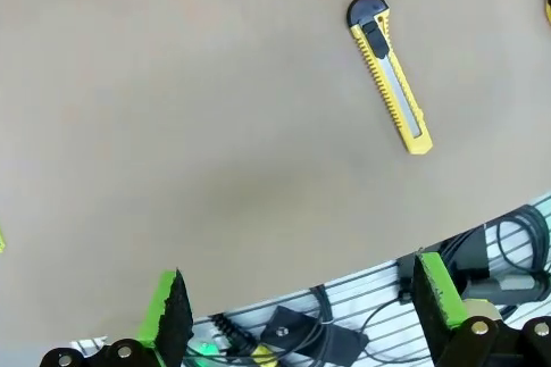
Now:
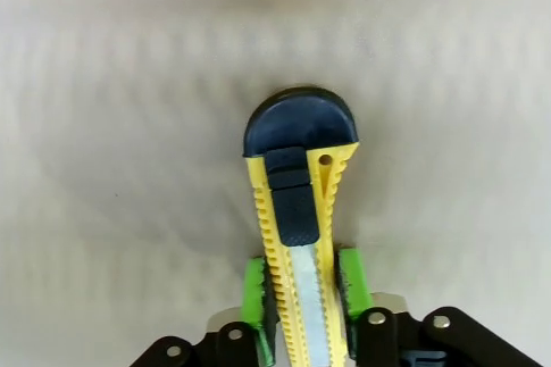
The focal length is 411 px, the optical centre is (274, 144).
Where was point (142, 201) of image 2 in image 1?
[330, 60]
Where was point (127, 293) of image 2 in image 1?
[331, 117]
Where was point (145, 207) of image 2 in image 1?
[332, 62]
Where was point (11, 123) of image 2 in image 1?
[256, 46]
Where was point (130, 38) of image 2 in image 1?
out of view
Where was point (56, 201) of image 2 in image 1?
[287, 78]
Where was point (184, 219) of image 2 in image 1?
[350, 62]
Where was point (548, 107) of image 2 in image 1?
out of view
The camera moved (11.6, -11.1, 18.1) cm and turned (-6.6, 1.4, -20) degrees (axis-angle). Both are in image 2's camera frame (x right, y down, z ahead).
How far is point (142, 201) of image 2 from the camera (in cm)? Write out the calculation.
Match in image 1: (330, 60)
Lens distortion: small
With the camera's turn undone = (330, 60) rotated by (6.6, -1.4, 20) degrees = (356, 34)
Shift in x = 356 - 142 = 214 px
Pixels from centre = 356 - 274 = 82 px
Depth = (focal length * move right - pixels from centre * move ahead) / shift = (411 * 11.6 - 82 * 18.1) / 214 = (4767.6 - 1484.2) / 214 = 3283.4 / 214 = 15.3 cm
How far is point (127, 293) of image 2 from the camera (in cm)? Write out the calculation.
Match in image 1: (331, 117)
Lens distortion: too large to triangulate
Depth by eye ~ 16.4 cm
